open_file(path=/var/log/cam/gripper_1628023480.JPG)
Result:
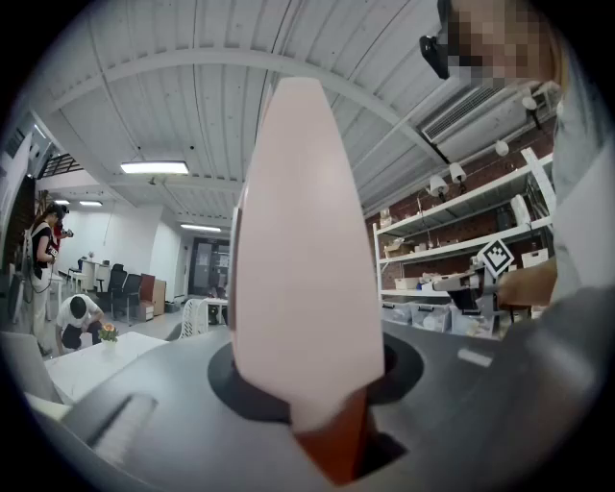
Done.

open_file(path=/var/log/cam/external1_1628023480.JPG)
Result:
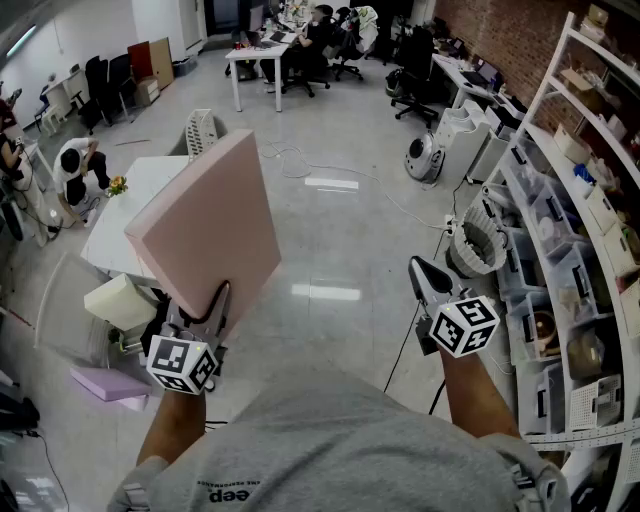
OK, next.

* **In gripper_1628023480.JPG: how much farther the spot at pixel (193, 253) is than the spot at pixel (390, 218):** 240 cm.
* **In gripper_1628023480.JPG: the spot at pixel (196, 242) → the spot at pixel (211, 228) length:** 152 cm.
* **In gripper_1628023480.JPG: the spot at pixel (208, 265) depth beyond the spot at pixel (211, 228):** 81 cm.
